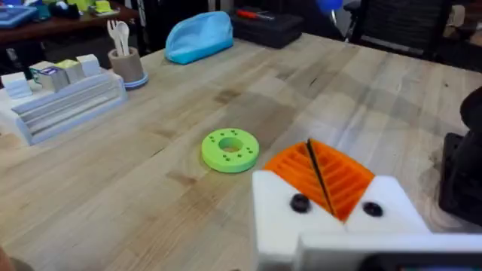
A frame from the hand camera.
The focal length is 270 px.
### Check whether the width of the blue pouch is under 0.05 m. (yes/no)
no

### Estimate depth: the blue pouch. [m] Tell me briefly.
0.71 m, roughly.

